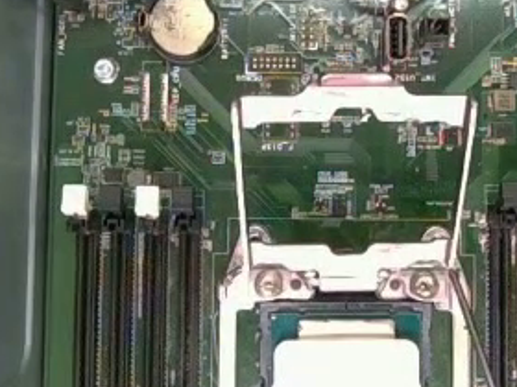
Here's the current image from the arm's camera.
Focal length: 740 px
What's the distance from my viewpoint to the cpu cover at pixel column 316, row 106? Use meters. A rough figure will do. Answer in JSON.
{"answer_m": 0.22}
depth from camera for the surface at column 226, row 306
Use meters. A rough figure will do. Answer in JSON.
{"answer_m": 0.22}
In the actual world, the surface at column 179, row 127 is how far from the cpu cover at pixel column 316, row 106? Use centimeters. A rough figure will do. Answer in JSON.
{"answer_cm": 4}
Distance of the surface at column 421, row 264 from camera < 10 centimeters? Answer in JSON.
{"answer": false}
